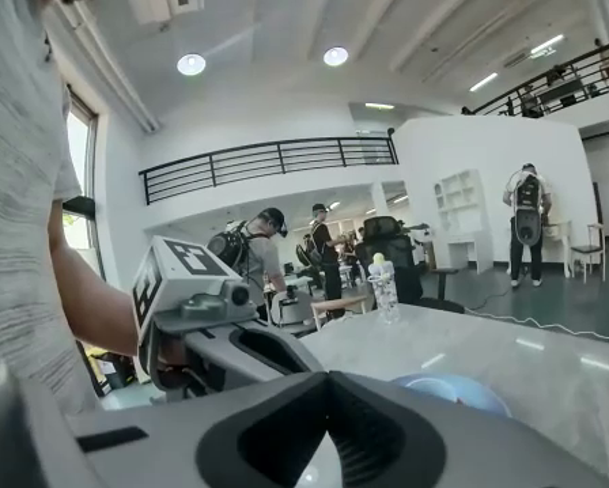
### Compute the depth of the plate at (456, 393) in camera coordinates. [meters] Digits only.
0.226

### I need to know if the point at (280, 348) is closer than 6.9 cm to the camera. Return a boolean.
False

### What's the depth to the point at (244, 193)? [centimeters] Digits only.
388.4

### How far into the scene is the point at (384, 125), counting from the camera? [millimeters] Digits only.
4932

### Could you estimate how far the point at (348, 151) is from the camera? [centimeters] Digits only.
450.1

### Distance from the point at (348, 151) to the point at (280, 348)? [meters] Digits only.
4.979

